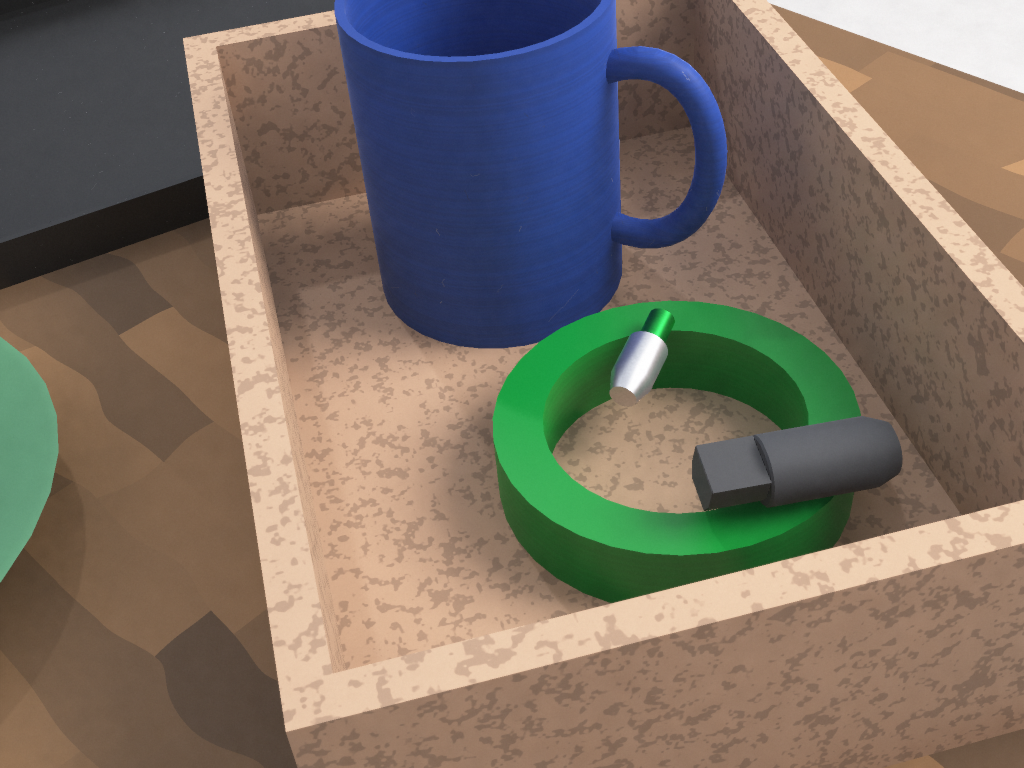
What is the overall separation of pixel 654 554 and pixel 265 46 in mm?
243

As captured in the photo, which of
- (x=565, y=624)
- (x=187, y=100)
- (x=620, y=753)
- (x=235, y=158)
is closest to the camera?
(x=565, y=624)

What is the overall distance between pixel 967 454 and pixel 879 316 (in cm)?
5.6

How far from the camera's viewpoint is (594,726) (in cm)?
28.7

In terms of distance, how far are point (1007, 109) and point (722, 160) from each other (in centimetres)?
18.7

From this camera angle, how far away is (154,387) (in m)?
0.46

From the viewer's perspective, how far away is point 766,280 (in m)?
0.47

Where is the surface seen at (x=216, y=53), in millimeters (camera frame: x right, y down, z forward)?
(-103, -115, 471)

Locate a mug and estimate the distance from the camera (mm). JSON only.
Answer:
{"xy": [507, 159], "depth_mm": 404}

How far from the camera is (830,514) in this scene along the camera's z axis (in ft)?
1.20

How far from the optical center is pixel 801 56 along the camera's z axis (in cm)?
43.9

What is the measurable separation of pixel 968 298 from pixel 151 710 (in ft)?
0.79

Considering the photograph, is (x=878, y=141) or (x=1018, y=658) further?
(x=878, y=141)

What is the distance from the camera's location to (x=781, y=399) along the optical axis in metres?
0.41

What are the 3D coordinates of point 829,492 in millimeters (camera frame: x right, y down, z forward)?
(83, 28, 352)

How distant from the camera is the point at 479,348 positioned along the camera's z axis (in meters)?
0.45

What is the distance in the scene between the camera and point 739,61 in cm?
47.8

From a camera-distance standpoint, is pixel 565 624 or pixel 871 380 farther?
pixel 871 380
